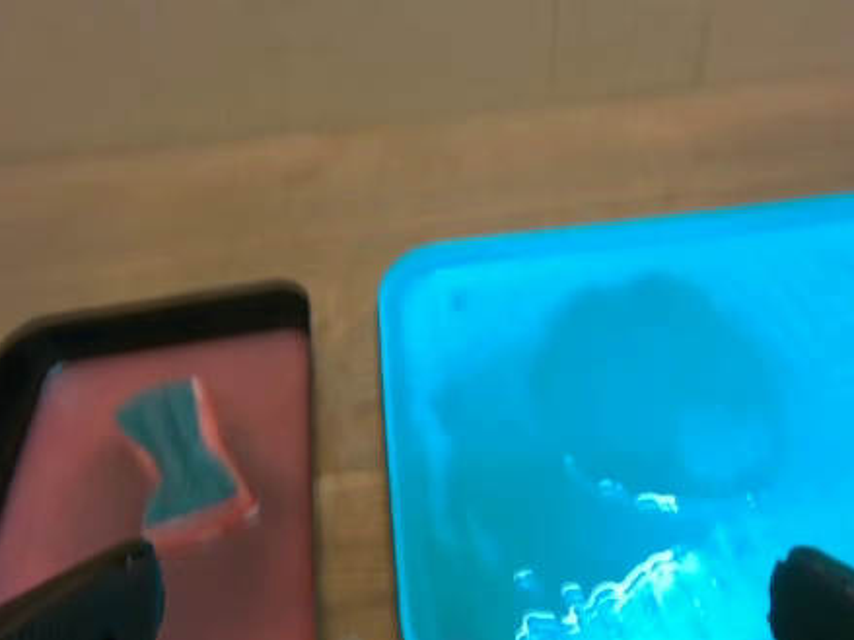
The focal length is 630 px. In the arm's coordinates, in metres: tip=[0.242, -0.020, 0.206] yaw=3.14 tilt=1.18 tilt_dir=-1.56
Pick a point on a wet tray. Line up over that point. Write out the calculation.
Wet tray: at (428, 390)
Going straight down, the gripper lands: below the image
Gap right in the image ≈ -0.032 m
Gap up in the image ≈ 0.199 m
Image right, in the arm's axes = (cos(yaw), sin(yaw)) = (cos(3.14), sin(3.14)) = (-1.000, 0.002)
Image up, in the arm's axes = (-sin(yaw), cos(yaw)) = (-0.002, -1.000)
Move = gap right * image right + gap up * image up = -0.032 * (-1.000, 0.002) + 0.199 * (-0.002, -1.000) = (0.032, -0.199) m
Goal = tip + move = (0.242, -0.020) + (0.032, -0.199) = (0.274, -0.219) m
Length of the move = sqrt(0.032^2 + (-0.199)^2) = 0.202 m
Already lined up (within 0.02 m)? 0.202 >= 0.02, so no
